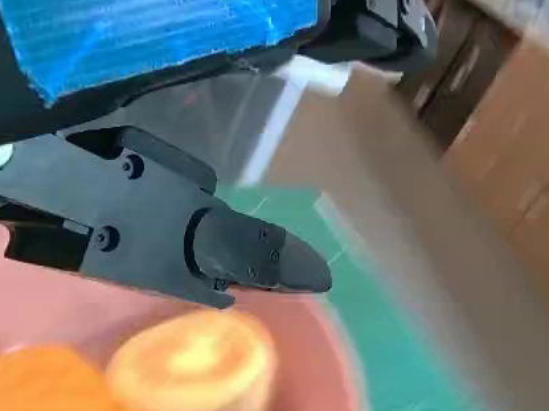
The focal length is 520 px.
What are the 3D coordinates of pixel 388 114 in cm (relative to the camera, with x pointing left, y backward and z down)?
(-69.7, -311.1, -56.0)

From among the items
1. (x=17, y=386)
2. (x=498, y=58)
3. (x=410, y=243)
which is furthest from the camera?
(x=498, y=58)

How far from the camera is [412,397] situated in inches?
15.15

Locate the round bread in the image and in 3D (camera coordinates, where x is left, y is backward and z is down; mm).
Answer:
[193, 378], at (37, -248, 80)

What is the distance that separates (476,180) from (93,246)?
2642mm

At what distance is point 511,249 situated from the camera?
2268 millimetres

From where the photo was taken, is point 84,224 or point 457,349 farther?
point 457,349

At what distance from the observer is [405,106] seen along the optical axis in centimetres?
315.9

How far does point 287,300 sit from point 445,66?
2.945 meters

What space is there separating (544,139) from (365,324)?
2144mm

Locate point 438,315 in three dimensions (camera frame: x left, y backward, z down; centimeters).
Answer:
(-54.5, -169.6, 36.5)

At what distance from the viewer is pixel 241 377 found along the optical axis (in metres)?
0.249

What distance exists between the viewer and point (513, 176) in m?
2.309

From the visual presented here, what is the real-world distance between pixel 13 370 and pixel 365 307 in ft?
0.952

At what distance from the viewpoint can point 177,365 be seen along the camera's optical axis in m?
0.254

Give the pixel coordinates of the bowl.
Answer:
[332,387]

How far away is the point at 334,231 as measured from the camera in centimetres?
53.0

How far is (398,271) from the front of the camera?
5.885 feet

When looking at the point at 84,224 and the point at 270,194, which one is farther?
the point at 270,194
